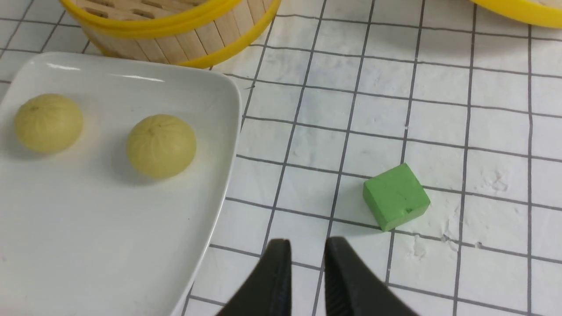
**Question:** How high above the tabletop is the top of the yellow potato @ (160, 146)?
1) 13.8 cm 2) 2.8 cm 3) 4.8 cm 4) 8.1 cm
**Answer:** 3

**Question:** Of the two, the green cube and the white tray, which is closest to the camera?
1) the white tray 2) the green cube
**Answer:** 2

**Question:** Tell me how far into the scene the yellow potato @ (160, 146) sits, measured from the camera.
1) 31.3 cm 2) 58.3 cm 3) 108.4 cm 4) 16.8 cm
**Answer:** 1

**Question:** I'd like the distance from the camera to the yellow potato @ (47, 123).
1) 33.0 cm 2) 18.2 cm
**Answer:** 1

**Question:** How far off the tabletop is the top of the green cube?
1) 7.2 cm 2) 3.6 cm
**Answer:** 2

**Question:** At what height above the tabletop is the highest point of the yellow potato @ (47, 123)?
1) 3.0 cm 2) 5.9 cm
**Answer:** 2

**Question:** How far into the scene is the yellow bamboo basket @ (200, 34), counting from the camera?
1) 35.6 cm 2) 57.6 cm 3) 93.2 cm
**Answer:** 1

